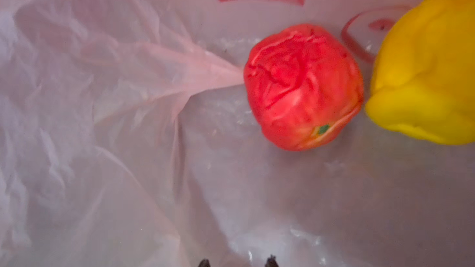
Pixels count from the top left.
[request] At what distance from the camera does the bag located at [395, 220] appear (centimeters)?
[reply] 13.8cm
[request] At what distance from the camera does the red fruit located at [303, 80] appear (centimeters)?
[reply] 12.6cm
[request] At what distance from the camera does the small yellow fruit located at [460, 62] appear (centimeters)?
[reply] 9.8cm
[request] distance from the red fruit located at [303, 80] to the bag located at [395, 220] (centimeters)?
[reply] 10.1cm
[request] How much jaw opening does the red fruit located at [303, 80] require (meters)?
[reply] 0.067m
